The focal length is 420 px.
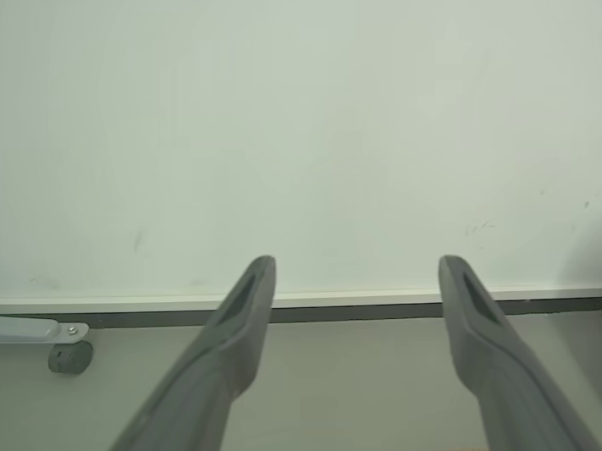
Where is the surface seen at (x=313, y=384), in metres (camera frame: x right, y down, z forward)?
(0.021, 0.264, 0.667)

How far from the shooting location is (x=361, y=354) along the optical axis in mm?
712

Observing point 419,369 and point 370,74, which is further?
point 419,369

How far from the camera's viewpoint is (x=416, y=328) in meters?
0.754

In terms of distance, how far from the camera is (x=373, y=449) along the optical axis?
1.853ft

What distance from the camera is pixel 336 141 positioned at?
23.97 inches

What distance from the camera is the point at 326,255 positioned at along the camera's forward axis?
706 millimetres

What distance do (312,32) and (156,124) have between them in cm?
24.8

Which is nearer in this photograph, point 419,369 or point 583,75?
point 583,75

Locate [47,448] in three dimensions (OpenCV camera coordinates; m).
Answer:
(-0.359, 0.316, 0.593)

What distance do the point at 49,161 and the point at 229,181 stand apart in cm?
25.1

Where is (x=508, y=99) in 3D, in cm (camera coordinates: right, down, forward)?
(30.0, -18.4, 57.0)

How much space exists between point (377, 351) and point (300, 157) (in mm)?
367

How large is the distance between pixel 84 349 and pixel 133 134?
1.183 ft

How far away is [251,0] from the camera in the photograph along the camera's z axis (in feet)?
1.726

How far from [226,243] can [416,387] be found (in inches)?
15.62

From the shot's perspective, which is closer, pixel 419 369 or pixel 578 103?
pixel 578 103

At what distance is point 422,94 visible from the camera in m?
0.572

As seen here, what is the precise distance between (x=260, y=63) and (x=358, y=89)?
134 millimetres

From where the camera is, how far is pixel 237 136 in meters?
0.609

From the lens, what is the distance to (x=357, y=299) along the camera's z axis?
74.1 centimetres
